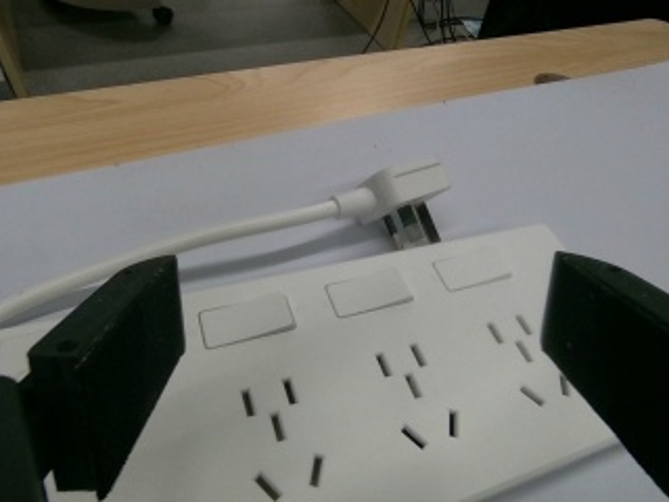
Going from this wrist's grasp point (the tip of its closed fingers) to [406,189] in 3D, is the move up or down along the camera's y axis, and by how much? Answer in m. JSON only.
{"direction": "up", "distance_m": 0.033}

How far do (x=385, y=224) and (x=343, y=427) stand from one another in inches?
4.33

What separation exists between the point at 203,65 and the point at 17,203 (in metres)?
1.393

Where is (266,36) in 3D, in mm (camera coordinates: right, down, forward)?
(-244, -765, 1604)

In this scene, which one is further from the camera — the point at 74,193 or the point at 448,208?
the point at 448,208

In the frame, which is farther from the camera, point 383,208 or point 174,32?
point 174,32

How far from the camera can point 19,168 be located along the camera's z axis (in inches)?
9.13

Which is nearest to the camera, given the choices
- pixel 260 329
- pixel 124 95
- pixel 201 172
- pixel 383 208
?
pixel 260 329

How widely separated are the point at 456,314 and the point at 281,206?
0.098m

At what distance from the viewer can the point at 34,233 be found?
18.3cm

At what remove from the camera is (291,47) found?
1.584 m

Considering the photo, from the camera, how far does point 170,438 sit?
0.122 metres

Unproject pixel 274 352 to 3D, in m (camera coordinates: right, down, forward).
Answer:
(-0.019, 0.032, 0.142)

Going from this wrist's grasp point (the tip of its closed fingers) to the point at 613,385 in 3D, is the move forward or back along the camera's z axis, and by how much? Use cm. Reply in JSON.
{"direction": "back", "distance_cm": 3.2}

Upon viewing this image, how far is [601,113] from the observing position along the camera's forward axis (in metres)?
0.321

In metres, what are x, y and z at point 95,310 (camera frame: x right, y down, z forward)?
(-0.040, 0.010, 0.073)

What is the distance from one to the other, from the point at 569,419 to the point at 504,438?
2.5cm

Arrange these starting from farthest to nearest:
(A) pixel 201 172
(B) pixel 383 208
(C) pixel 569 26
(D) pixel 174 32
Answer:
(D) pixel 174 32 → (C) pixel 569 26 → (A) pixel 201 172 → (B) pixel 383 208

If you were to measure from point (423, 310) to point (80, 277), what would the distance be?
0.406ft

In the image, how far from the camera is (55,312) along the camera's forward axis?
0.541 feet

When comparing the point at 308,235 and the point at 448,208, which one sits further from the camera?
the point at 448,208

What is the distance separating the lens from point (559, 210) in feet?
0.819

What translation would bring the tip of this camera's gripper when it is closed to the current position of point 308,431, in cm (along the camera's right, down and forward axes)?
(-1.2, 4.4, 1.6)

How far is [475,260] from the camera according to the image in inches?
7.10

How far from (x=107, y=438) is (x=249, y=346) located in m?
0.074

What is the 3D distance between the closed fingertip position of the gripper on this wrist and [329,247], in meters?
0.092

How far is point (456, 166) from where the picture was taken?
258 mm
